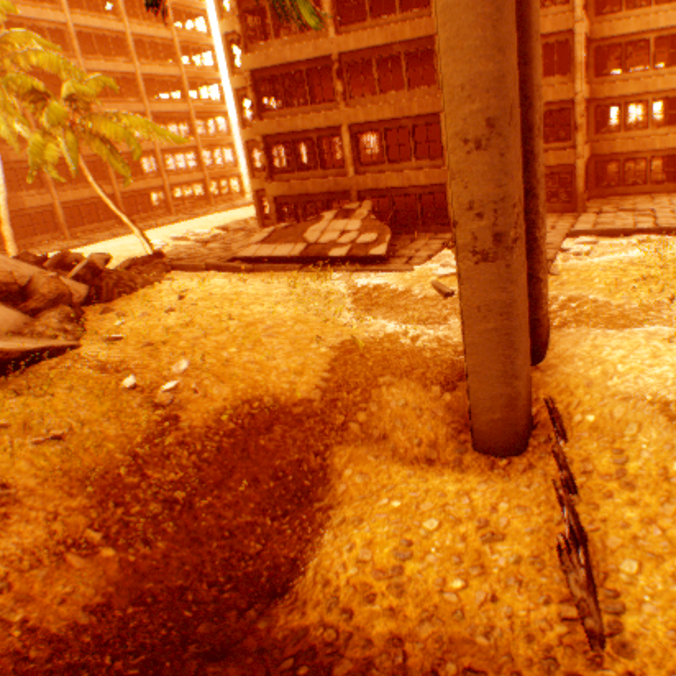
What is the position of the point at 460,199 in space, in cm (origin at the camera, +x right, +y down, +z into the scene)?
(228, -256, 929)

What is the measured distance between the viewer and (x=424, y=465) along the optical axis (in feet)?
38.4

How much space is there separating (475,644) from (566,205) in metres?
23.1

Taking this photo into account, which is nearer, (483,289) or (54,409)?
(483,289)

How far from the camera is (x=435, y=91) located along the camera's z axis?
21.6 metres

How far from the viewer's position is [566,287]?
52.6 feet

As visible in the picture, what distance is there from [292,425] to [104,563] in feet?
14.5

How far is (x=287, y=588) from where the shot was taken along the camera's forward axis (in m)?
9.30

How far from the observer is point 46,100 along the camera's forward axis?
71.0ft

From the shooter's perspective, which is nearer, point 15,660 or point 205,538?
point 15,660

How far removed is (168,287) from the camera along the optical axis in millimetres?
19219

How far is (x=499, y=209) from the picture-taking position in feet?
29.6

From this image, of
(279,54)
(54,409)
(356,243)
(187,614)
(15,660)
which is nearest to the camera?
(15,660)

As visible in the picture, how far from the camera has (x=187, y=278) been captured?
953 inches

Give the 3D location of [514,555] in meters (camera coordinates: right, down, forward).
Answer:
(3.01, 3.63, 8.69)

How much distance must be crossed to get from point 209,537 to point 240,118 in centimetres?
2870

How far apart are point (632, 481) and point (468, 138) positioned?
23.2ft

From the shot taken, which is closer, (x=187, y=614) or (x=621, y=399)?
(x=187, y=614)

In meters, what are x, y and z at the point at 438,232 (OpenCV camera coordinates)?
(4.86, -5.02, 24.00)

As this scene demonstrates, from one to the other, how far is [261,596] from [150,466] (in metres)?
3.14

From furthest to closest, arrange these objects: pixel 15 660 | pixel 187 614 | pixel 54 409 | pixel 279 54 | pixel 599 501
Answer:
pixel 279 54
pixel 54 409
pixel 599 501
pixel 187 614
pixel 15 660

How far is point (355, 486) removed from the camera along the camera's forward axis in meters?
11.1

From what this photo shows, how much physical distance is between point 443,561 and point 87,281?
14.8 m
